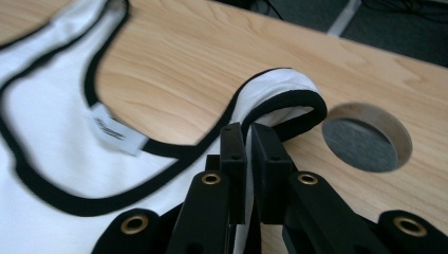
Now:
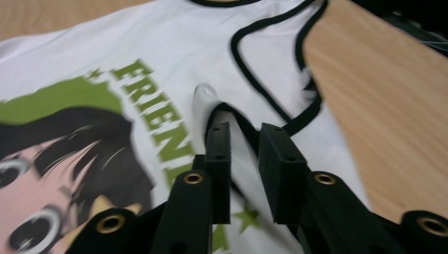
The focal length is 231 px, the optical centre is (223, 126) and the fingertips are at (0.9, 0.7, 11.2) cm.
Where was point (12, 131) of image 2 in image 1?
out of view
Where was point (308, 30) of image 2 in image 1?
[108, 44]
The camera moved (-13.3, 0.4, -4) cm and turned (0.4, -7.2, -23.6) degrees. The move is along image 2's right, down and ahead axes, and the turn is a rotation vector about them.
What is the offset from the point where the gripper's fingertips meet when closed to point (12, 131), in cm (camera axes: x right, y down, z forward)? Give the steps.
Same point in image 1: out of view, so can't triangulate
Depth by eye ≈ 15.7 cm
Right of the camera ≈ -14.6 cm
Down from the camera ≈ 0.4 cm
Offset = (right, down, depth) - fingertips = (-14.6, 0.4, 15.7) - (0.9, 0.7, 11.2) = (-15.5, -0.3, 4.5) cm
Between the fingers? no
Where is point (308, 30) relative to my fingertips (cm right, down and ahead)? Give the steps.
Same point in image 1: (108, 44)
Lens distortion: small
Without the rotation = (108, 44) rotated by (-0.4, 7.2, 23.6) degrees = (181, 18)
Shift in x = 181 - 308 = -127 px
Pixels from centre = 181 - 223 = -42 px
Depth = (focal length × move right - pixels from centre × move ahead) / shift = (231 × (-13.3) - (-42) × (-4)) / (-127) = (-3072.3 - 168) / (-127) = -3240.3 / (-127) = 25.5 cm
Right of the camera = (x - centre x) × depth / focal length = (308 - 223) × 25.5 / 231 = 9.4 cm
Down from the camera = (y - centre y) × depth / focal length = (30 - 126) × 25.5 / 231 = -10.6 cm
Offset = (right, down, depth) - fingertips = (9.4, -10.6, 25.5) - (0.9, 0.7, 11.2) = (8.5, -11.3, 14.3) cm
Between the fingers? no
